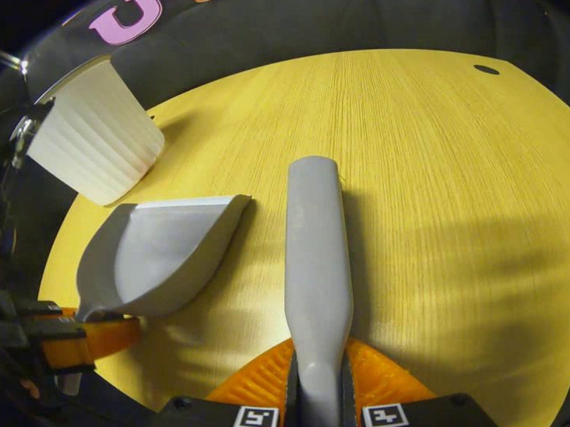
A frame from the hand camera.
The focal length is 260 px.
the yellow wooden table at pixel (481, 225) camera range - 5.6 inches
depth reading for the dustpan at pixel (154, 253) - 8.1 inches
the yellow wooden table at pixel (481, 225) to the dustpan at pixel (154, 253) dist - 10.4 inches
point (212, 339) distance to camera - 6.0 inches
